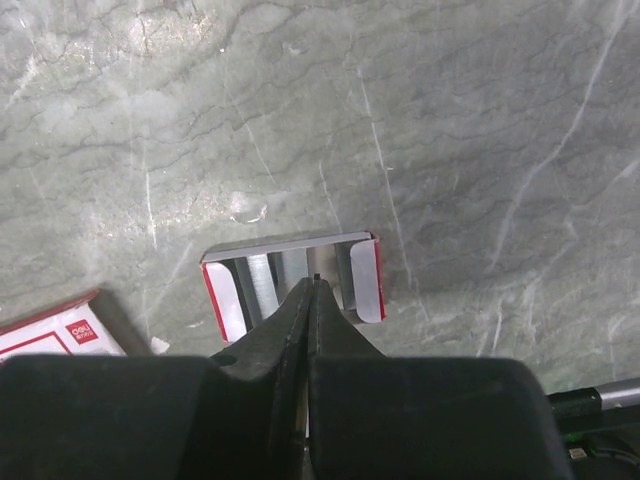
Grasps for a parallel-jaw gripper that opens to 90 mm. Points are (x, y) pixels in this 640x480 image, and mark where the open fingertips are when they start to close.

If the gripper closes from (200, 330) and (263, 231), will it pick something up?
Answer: No

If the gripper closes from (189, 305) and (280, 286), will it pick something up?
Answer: Yes

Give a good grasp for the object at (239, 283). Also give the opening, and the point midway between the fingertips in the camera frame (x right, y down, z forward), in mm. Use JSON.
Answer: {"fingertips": [[182, 206], [275, 352]], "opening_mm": 77, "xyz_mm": [-39, 20, 163]}

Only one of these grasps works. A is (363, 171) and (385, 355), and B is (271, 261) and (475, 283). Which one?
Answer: A

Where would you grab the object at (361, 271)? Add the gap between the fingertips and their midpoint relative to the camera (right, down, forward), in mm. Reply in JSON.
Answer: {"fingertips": [[338, 198], [384, 340]], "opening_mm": 70, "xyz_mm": [15, 15, 162]}

